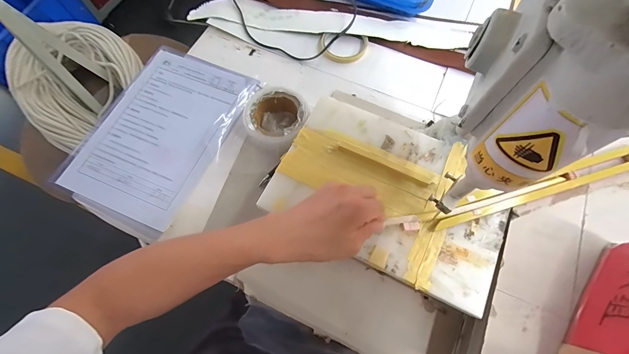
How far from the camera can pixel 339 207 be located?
0.30 metres

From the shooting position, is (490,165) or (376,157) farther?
(376,157)

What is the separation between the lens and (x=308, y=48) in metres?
0.55

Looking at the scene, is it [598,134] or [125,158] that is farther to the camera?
[125,158]

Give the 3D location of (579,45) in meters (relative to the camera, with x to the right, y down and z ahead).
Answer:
(0.122, -0.061, 0.134)

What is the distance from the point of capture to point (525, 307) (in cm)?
33.1

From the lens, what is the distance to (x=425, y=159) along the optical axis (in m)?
0.40

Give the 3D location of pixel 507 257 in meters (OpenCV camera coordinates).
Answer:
(0.234, 0.097, 0.351)

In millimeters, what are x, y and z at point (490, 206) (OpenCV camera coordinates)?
(221, 37, 365)

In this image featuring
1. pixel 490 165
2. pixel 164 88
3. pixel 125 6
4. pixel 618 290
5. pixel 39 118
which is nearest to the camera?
pixel 490 165

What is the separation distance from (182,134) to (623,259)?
23.74 inches

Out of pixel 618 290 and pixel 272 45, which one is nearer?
pixel 618 290

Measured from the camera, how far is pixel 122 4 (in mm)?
1382

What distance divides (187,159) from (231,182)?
3.19 inches

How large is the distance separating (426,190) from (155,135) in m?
0.44

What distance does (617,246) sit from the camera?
0.34 metres

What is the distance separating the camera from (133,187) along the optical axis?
0.46m

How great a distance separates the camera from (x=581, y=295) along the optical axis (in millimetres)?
331

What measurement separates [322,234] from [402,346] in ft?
0.69

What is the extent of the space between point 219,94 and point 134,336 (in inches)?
18.52

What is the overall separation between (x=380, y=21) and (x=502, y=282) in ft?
1.60

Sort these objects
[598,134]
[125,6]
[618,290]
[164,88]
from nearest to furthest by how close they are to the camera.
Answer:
[598,134]
[618,290]
[164,88]
[125,6]

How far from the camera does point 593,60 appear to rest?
13.3 cm
